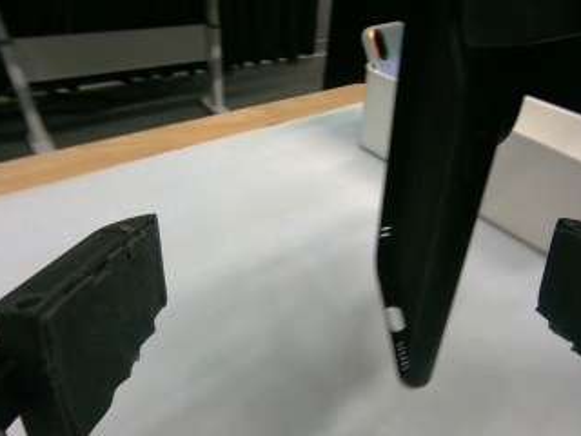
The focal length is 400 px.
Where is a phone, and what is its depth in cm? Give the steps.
Location: (384, 35)
Endpoints: (379, 70), (383, 25)
Apparent size = √((383 - 379)² + (70 - 25)²) = 45 px
Physical size ≈ 4.5 cm
Distance = focal length · physical size / apparent size = 400 · 4.5 / 45 = 40.0 cm
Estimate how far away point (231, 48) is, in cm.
232.0
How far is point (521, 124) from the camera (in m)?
0.405
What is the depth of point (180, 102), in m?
2.004
